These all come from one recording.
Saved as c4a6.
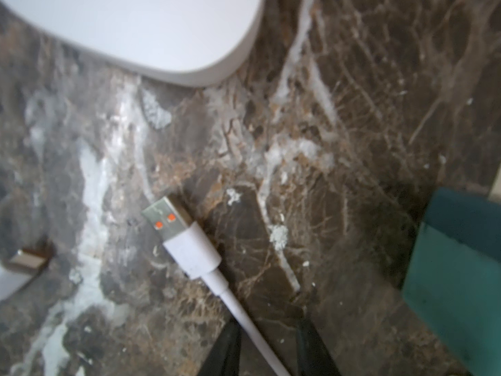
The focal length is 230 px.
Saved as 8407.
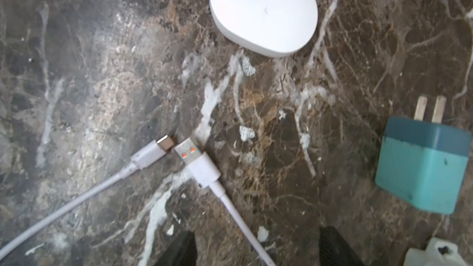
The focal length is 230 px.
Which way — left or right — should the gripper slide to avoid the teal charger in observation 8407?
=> left
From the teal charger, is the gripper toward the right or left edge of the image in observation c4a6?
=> left
